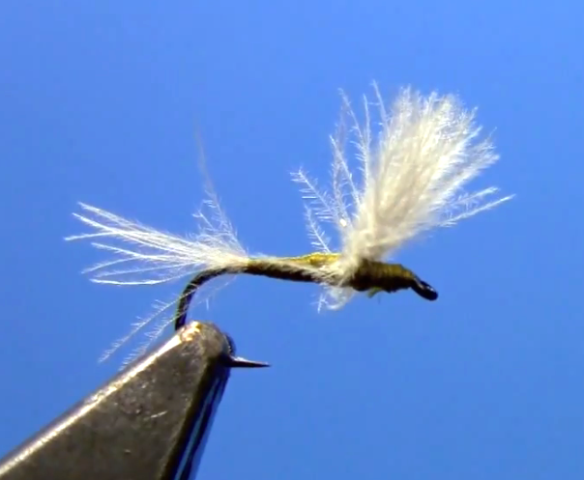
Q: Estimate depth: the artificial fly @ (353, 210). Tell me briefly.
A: The z-distance from the camera to the artificial fly @ (353, 210) is 45 millimetres.
